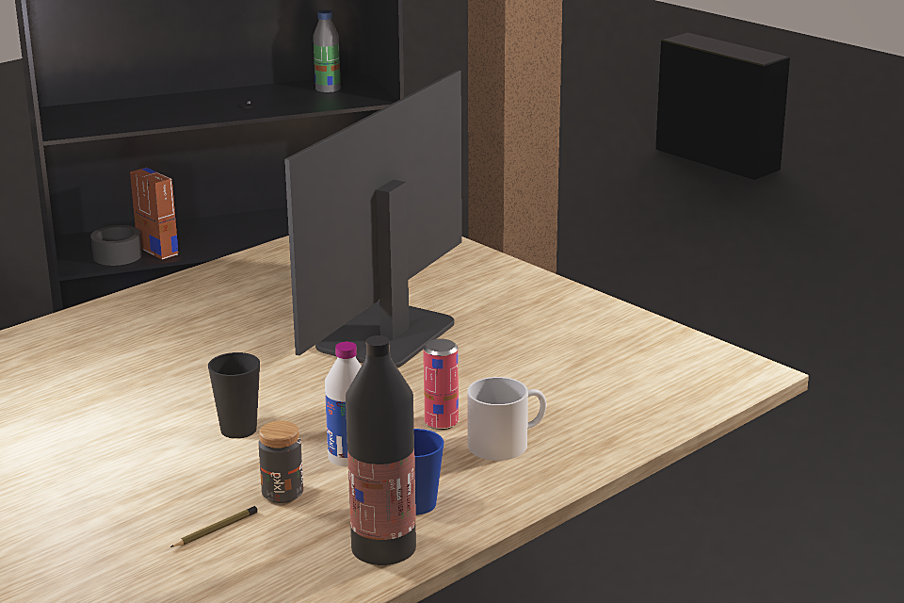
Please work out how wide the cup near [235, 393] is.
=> 0.06 m
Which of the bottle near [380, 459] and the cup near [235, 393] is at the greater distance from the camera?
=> The cup
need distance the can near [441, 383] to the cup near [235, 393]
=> 0.31 m
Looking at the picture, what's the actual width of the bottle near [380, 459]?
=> 0.09 m
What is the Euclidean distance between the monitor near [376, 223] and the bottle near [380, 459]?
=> 0.67 m
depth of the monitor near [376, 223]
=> 2.61 m
